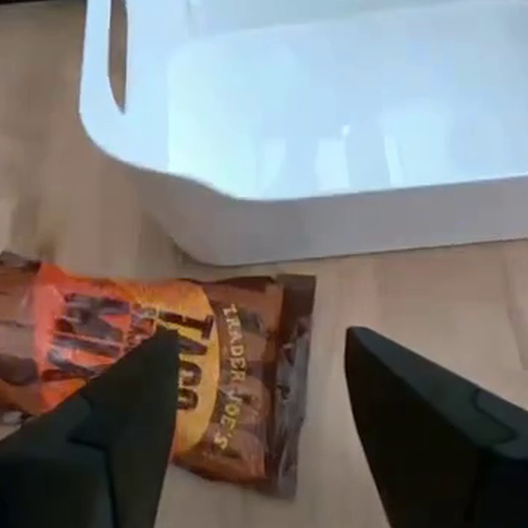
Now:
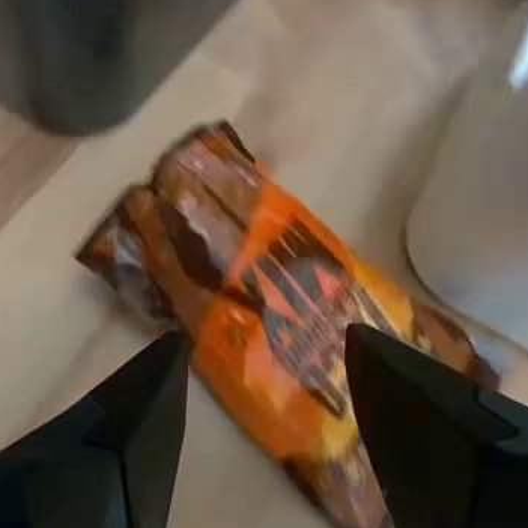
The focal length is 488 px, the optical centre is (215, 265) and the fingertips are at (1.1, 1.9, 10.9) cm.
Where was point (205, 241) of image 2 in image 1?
[8, 355]
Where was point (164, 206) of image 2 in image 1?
out of view
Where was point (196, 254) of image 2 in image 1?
[9, 368]
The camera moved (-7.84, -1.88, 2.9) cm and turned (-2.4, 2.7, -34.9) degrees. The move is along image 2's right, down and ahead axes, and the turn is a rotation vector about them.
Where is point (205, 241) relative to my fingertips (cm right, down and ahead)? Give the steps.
Match in image 1: (8, 355)
Lens distortion: small
Corrected for the turn = (8, 355) rotated by (2.4, -2.7, 34.9) degrees = (-27, 193)
Parallax in x = -27 - 205 = -232 px
Pixels from centre = -27 - 215 = -242 px
Depth = (focal length × move right - pixels from centre × move ahead) / parallax = (488 × (-7.84) - (-242) × 2.9) / (-232) = (-3825.92 - (-701.8)) / (-232) = -3124.12 / (-232) = 13.5 cm
Right of the camera = (x - centre x) × depth / focal length = (205 - 215) × 13.5 / 488 = -0.3 cm
Down from the camera = (y - centre y) × depth / focal length = (241 - 265) × 13.5 / 488 = -0.7 cm
Offset = (right, down, depth) - fingertips = (-0.3, -0.7, 13.5) - (1.1, 1.9, 10.9) = (-1.4, -2.6, 2.6) cm
Would closing now pinch that exact spot? no
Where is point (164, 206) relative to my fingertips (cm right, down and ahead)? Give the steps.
Match in image 1: out of view, so can't triangulate
Estimated depth ≈ 13.4 cm
Right of the camera = (x - centre x) × depth / focal length = (164 - 215) × 13.4 / 488 = -1.4 cm
Down from the camera = (y - centre y) × depth / focal length = (206 - 265) × 13.4 / 488 = -1.6 cm
Offset = (right, down, depth) - fingertips = (-1.4, -1.6, 13.4) - (1.1, 1.9, 10.9) = (-2.5, -3.5, 2.5) cm
Would closing now pinch that exact spot? no
